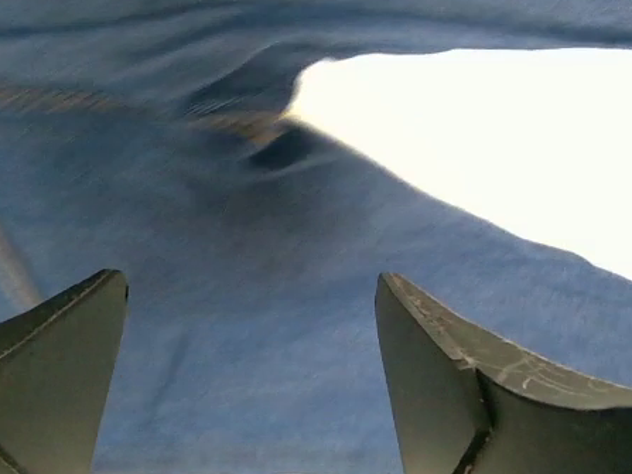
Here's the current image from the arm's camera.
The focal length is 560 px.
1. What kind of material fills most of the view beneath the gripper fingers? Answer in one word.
Fabric
2. Could you tell me how far apart the spot at pixel (135,64) and the denim located at (109,160) really are? Reply in plain English.
Looks like 3.6 cm.
3. The denim located at (109,160) vs the spot at pixel (365,266): is the first one farther from the camera? Answer yes or no.
No
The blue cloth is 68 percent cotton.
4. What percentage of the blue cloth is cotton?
The blue cloth is 68 percent cotton.
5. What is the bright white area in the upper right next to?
It is next to blue fabric.
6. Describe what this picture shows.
A close-up from a gripper camera shows two dark gripper fingers over blue denim-like fabric with a seam, beside a bright white area in the upper right.
